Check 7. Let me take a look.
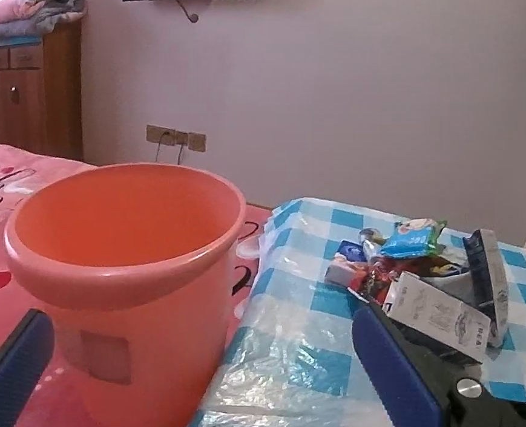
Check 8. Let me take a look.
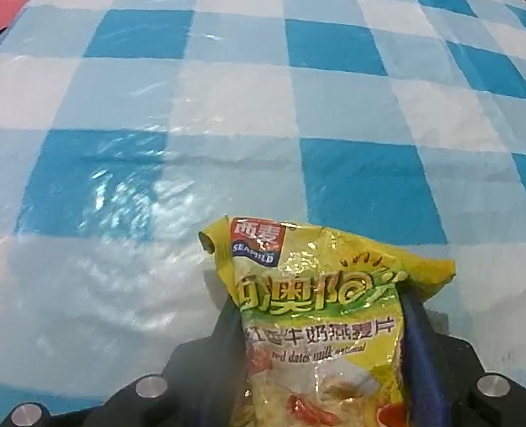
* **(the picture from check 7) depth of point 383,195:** 1.7 metres
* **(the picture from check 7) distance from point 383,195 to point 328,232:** 1.2 metres
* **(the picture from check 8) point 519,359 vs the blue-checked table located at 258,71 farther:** The blue-checked table located at 258,71
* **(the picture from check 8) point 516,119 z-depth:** 0.2 metres
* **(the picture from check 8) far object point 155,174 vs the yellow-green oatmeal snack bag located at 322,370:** Point 155,174
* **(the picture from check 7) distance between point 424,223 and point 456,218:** 1.3 metres
